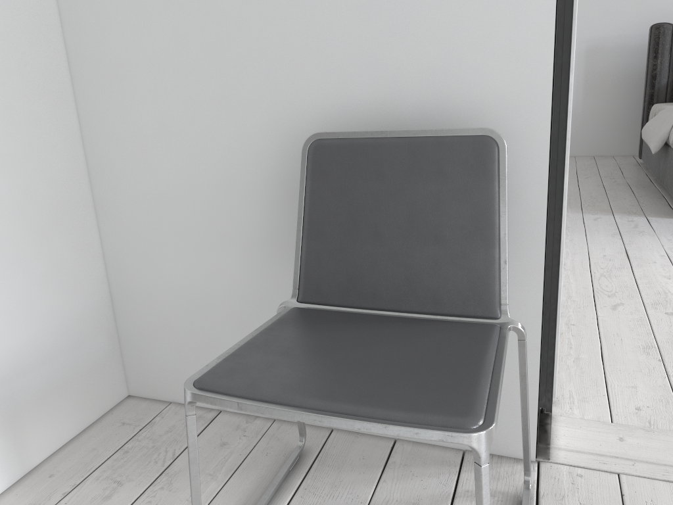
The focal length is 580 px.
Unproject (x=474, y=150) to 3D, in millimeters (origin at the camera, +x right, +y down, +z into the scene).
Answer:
(264, -191, 1111)

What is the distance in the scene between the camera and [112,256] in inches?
65.7

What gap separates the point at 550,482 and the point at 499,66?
3.01 feet

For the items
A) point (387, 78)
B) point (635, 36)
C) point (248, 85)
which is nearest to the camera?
point (387, 78)

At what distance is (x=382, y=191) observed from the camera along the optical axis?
1.18m

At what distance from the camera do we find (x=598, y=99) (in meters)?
5.57

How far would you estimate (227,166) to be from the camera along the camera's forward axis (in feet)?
4.76

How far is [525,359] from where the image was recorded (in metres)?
1.13

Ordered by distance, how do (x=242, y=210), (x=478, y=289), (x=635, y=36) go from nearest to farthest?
(x=478, y=289) < (x=242, y=210) < (x=635, y=36)

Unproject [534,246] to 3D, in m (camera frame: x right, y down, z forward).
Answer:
(0.42, -0.01, 1.25)

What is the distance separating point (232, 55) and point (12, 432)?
1054 mm

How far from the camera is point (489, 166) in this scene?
3.62 feet

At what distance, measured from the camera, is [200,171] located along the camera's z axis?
4.87 ft

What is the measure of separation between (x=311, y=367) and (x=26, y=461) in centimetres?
96

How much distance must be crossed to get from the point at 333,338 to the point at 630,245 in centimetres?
239

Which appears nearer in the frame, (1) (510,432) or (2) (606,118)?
(1) (510,432)

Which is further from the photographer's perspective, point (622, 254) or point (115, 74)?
point (622, 254)

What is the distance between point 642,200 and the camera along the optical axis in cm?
384

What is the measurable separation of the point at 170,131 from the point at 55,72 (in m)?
0.33

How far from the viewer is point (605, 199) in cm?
393

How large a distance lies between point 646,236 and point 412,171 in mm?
2411

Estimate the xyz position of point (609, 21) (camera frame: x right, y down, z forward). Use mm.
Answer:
(2509, -2104, 5355)

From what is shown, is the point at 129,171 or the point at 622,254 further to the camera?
the point at 622,254
